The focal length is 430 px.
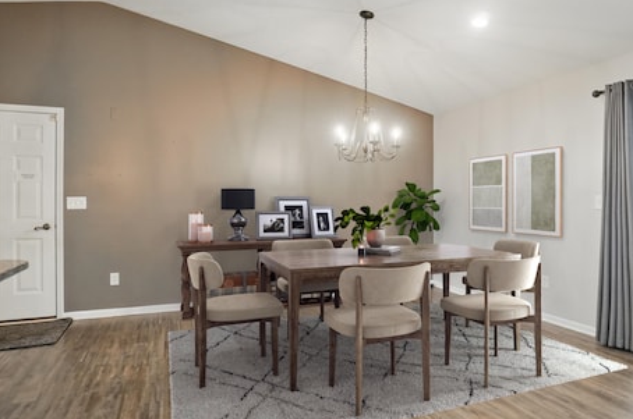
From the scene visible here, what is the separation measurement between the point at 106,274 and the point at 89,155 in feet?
3.99

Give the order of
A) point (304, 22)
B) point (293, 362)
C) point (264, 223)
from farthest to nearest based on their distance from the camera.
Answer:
point (264, 223) → point (304, 22) → point (293, 362)

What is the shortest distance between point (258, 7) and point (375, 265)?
264 centimetres

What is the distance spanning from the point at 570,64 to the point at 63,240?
503cm

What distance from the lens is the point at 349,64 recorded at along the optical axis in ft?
15.8

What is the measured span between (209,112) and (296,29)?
133 centimetres

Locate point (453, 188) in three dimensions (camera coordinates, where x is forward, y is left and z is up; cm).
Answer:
(540, -176, 27)

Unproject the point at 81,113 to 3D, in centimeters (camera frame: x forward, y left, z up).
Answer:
(443, 232, 96)

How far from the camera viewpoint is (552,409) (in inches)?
92.0

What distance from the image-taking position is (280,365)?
123 inches

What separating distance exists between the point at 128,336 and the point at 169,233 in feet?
3.88

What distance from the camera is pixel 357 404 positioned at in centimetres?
234

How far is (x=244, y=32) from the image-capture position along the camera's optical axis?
452 centimetres

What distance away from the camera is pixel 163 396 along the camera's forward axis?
2679 millimetres

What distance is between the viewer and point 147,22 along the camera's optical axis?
15.1 feet

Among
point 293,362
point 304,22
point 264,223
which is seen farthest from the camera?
point 264,223

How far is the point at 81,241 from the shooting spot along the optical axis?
445cm

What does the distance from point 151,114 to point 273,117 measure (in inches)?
51.5

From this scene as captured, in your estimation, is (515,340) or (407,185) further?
(407,185)

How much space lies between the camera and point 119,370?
3.09 meters

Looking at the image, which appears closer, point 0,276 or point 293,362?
point 0,276

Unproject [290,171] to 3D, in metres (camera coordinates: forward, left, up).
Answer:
(5.15, 0.30, 0.45)

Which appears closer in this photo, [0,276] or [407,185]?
[0,276]
